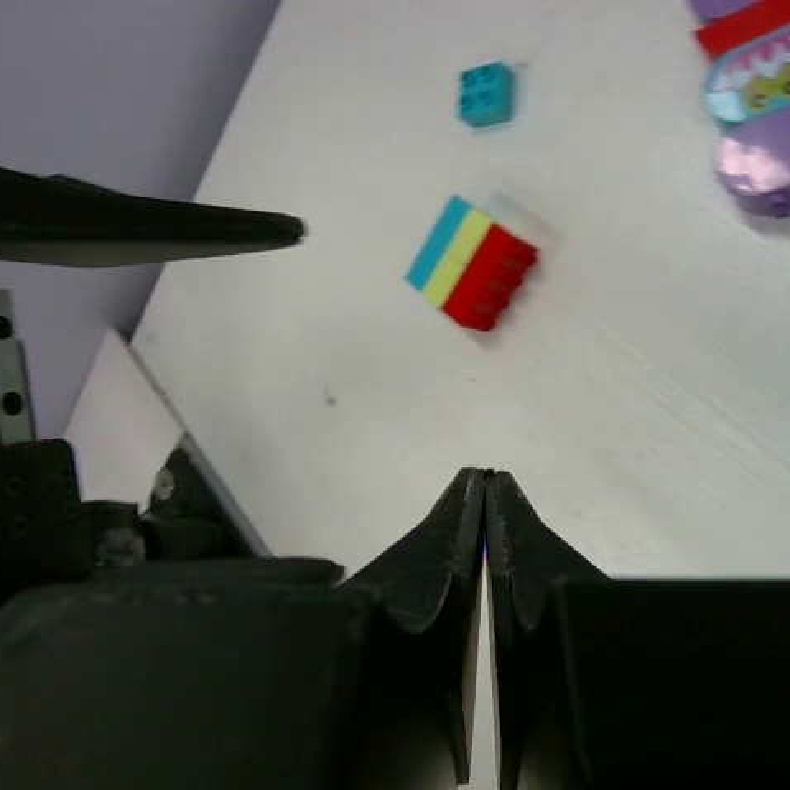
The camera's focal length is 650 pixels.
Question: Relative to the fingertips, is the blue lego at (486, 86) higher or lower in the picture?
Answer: Higher.

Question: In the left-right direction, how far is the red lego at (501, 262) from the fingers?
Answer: Right by 0.009 m.

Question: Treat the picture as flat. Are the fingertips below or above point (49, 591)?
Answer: Above.

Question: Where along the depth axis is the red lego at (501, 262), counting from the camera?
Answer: 0.386 m.

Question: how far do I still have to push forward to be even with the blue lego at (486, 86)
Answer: 0.336 m.

